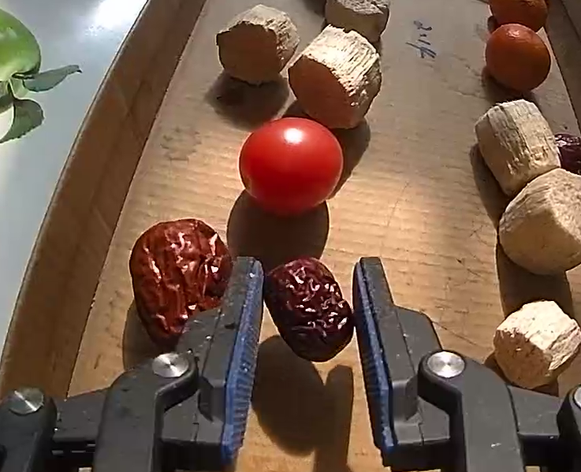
What's the z-distance of pixel [520, 340] from the camera? Answer in a sentence.
From the look of it, pixel [520, 340] is 12.9 cm from the camera.
What's the z-distance of pixel [347, 23] from the camera? Answer in a sentence.
From the look of it, pixel [347, 23] is 18.5 cm from the camera.
What's the z-distance of pixel [13, 328] from the camera? Answer in a sentence.
From the look of it, pixel [13, 328] is 9.1 cm from the camera.
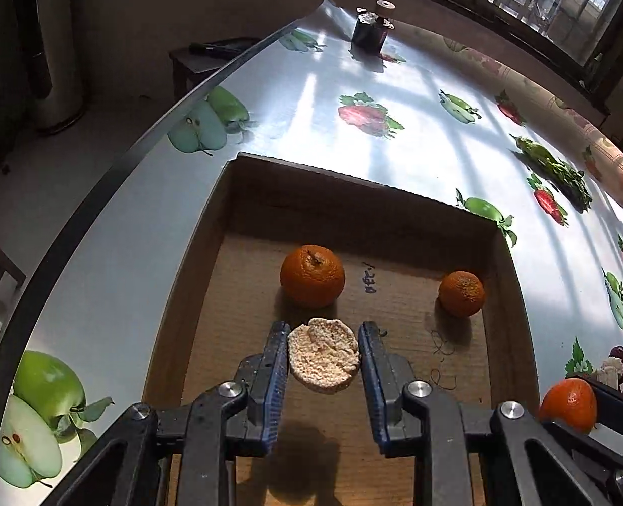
What's the z-distance of pixel [232, 81] from the camera? Answer in a sentence.
From the look of it, pixel [232, 81] is 25.7 cm from the camera.
What's the z-distance of pixel [521, 40] from the camera? Answer in a sentence.
From the look of it, pixel [521, 40] is 76.0 cm from the camera.
What's the z-distance of pixel [201, 127] from the camera? Answer in a sentence.
From the look of it, pixel [201, 127] is 22.1 cm from the camera.
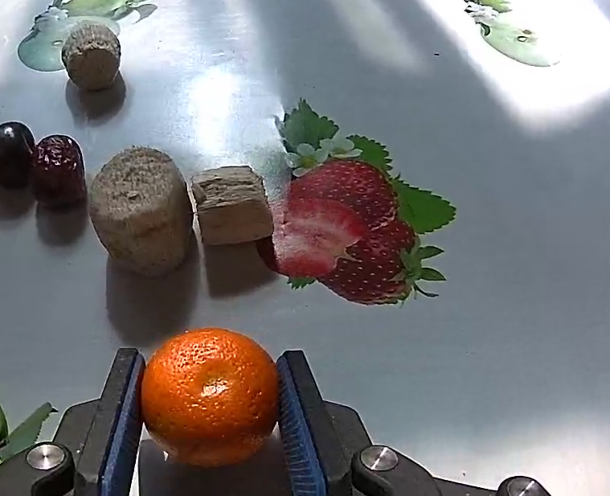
What's the z-distance of pixel [469, 435] from the camera? Answer in a sentence.
From the look of it, pixel [469, 435] is 13.1 cm from the camera.
What's the z-distance of pixel [71, 476] from the camera? Answer in a sentence.
From the look of it, pixel [71, 476] is 6.8 cm from the camera.
What's the z-distance of pixel [354, 366] from the camera? Answer in a sentence.
From the look of it, pixel [354, 366] is 14.2 cm from the camera.
